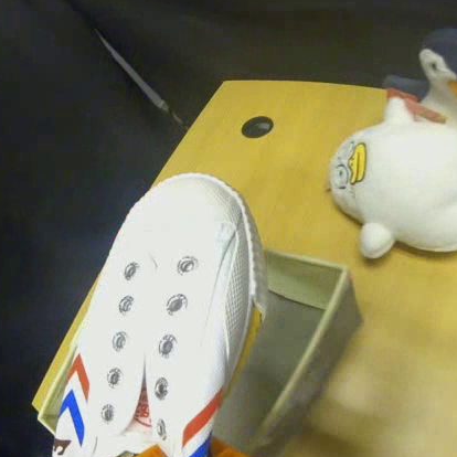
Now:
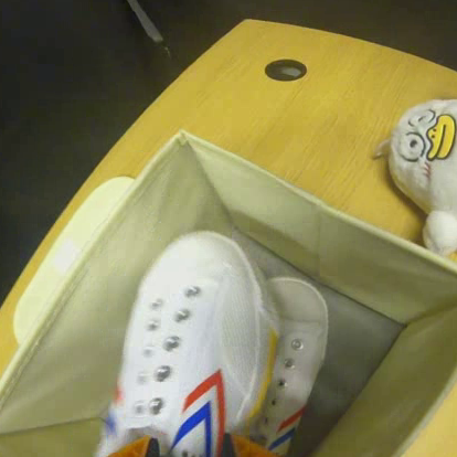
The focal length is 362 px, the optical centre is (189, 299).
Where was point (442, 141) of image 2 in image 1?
[358, 167]
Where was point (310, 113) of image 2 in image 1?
[278, 162]
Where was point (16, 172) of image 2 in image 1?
[60, 237]
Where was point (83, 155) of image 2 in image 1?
[115, 218]
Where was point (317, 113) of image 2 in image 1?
[281, 162]
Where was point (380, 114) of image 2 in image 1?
[332, 151]
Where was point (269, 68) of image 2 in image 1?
[245, 127]
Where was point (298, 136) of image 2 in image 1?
[267, 184]
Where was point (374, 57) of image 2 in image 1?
[329, 98]
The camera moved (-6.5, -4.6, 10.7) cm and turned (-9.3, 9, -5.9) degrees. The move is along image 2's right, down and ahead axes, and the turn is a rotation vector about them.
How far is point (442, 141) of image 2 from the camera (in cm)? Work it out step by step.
In image 1: (358, 167)
Lens distortion: too large to triangulate
Depth by eye ~ 21.6 cm
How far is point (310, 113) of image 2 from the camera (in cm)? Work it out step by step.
In image 1: (278, 162)
Lens distortion: too large to triangulate
Depth by eye ~ 37.1 cm
